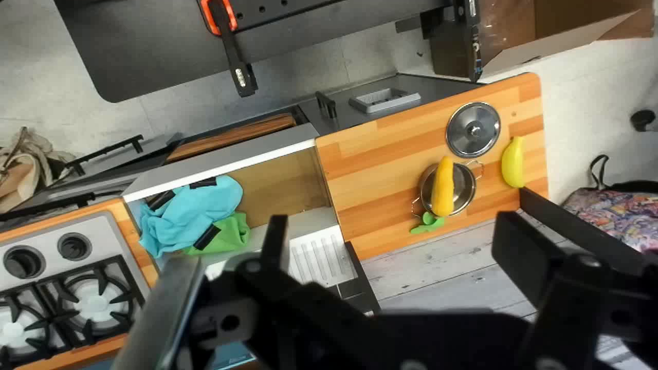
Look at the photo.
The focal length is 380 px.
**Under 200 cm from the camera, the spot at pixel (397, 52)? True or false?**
true

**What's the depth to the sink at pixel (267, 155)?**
62.6 cm

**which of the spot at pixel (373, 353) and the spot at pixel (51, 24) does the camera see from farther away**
the spot at pixel (51, 24)

